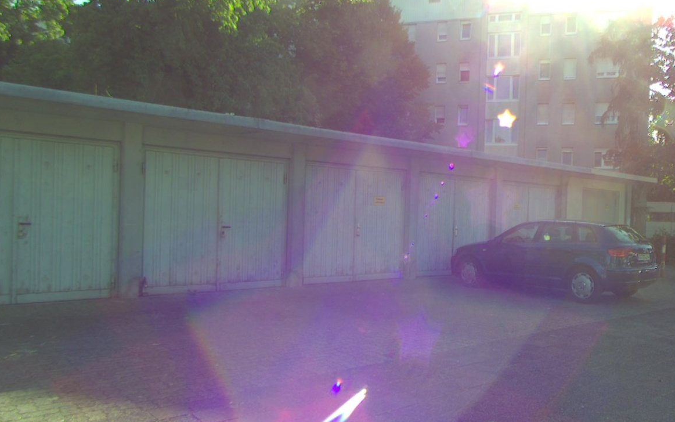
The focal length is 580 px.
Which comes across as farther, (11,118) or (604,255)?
(604,255)

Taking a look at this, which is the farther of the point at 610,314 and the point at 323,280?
the point at 323,280

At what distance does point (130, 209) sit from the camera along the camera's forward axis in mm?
9126

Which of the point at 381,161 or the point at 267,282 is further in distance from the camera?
the point at 381,161

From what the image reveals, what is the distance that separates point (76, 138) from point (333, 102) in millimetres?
19985

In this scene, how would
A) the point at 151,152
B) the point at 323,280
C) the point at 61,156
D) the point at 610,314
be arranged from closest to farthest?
the point at 610,314 → the point at 61,156 → the point at 151,152 → the point at 323,280

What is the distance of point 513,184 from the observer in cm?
1442

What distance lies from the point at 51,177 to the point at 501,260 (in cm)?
760

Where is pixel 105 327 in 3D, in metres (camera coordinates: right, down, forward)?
(-2.71, 1.34, 7.28)

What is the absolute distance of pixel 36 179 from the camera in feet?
28.3

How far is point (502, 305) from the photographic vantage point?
355 inches

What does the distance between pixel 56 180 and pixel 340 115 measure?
20.4 m

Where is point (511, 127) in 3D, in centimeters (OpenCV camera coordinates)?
(1100, -503, 3526)

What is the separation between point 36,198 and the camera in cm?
863

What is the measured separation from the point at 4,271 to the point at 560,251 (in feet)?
28.1

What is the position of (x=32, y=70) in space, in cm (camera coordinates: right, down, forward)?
(-852, -382, 1780)

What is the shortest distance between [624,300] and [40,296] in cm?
914

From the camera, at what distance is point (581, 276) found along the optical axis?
9541mm

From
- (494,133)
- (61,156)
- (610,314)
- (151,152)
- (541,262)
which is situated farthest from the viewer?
(494,133)

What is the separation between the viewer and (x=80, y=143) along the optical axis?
892cm

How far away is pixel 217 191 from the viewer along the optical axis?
10039 millimetres

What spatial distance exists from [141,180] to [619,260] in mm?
7801

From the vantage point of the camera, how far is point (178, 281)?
381 inches
